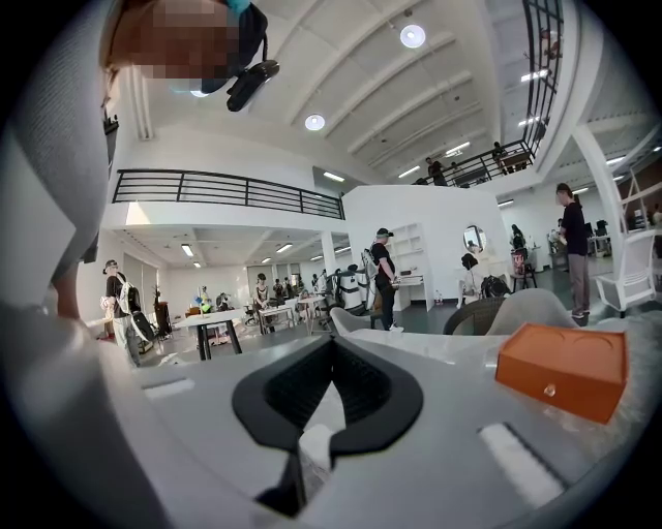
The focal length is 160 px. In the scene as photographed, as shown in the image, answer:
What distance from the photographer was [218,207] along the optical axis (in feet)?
8.875

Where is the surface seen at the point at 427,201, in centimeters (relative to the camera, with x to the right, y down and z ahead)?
(206.1, -128.2, 306.7)

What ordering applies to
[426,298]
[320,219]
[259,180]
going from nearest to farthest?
[426,298]
[259,180]
[320,219]

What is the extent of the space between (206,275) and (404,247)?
7344 millimetres

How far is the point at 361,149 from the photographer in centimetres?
577.2

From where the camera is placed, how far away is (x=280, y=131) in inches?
161.28

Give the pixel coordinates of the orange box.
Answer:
(564, 371)

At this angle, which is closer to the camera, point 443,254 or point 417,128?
point 443,254

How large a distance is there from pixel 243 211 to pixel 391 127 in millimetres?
5900

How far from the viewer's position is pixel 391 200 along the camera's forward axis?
367.2 centimetres

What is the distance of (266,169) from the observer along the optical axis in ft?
12.313

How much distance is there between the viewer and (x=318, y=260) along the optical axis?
7.567 metres

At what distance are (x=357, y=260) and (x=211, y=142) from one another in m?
5.212

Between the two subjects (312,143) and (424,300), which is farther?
(312,143)

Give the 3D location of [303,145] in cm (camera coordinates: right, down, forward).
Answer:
(-108.6, -395.0, 462.8)

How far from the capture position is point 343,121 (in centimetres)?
441.7

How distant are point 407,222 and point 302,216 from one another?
8.640ft

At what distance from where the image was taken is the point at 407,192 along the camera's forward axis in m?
3.369
